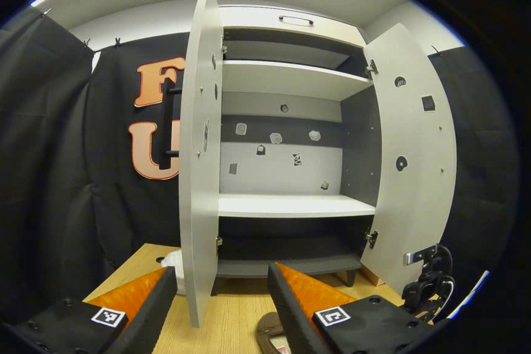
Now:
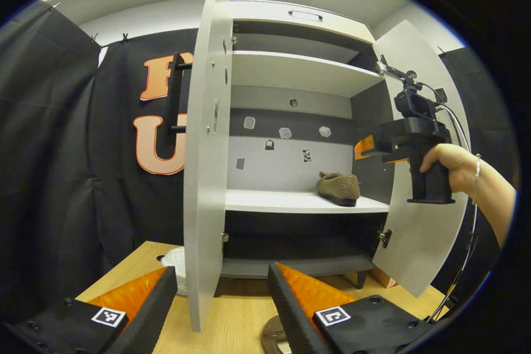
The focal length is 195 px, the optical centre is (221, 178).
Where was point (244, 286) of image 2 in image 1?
[239, 285]
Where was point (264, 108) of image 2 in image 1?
[255, 114]
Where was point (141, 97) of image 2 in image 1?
[135, 103]
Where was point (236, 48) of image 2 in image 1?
[227, 57]
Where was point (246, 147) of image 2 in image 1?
[238, 153]
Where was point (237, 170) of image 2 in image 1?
[230, 175]
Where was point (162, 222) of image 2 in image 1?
[160, 225]
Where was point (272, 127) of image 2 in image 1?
[263, 133]
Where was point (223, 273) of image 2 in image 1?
[219, 273]
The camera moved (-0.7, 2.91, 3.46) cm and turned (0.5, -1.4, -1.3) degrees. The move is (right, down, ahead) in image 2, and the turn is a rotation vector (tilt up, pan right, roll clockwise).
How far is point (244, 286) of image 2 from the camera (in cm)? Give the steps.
Same point in image 1: (239, 285)
Lens distortion: too large to triangulate
Depth by eye ≈ 52.7 cm
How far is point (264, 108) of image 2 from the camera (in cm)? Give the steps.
Same point in image 1: (255, 114)
Lens distortion: too large to triangulate
Depth by eye ≈ 74.9 cm
